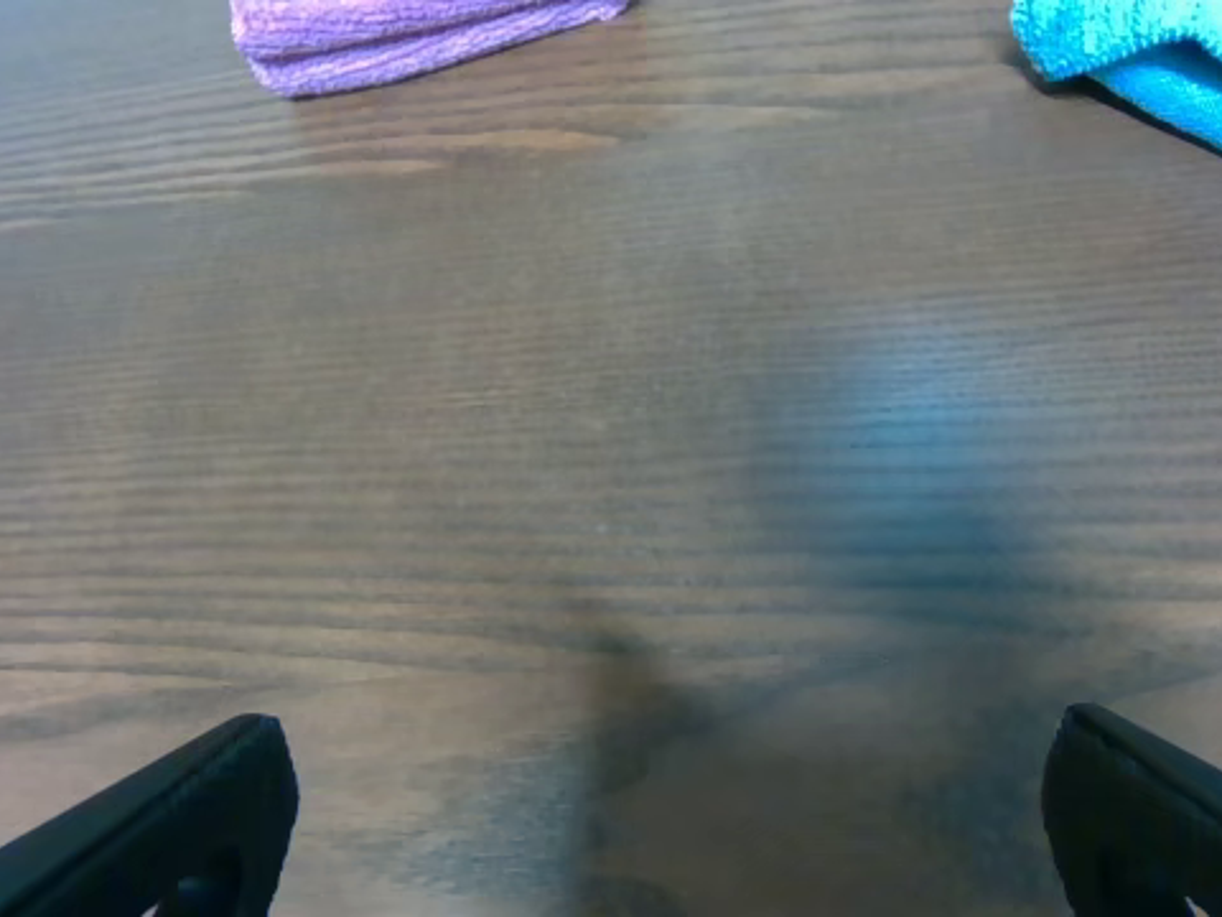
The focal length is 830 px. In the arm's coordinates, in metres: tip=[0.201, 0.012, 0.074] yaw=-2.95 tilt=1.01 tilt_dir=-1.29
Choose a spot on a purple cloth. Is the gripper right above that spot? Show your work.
Purple cloth: pixel (322, 47)
Where the gripper would land: (705, 841)
Error right in the picture ≈ -0.132 m
Error up in the picture ≈ 0.264 m
Picture right, in the arm's axes = (cos(yaw), sin(yaw)) = (cos(-2.95), sin(-2.95)) = (-0.982, -0.190)
Picture up, in the arm's axes = (-sin(yaw), cos(yaw)) = (0.190, -0.982)
Move = error right × picture right + error up × picture up = -0.132 × (-0.982, -0.190) + 0.264 × (0.190, -0.982) = (0.180, -0.234) m
Goal = tip + move = (0.201, 0.012) + (0.180, -0.234) = (0.381, -0.222) m
Length of the move = √(0.180² + (-0.234)²) = 0.295 m
Lined up (within 0.02 m)? 0.295 ≥ 0.02, so no
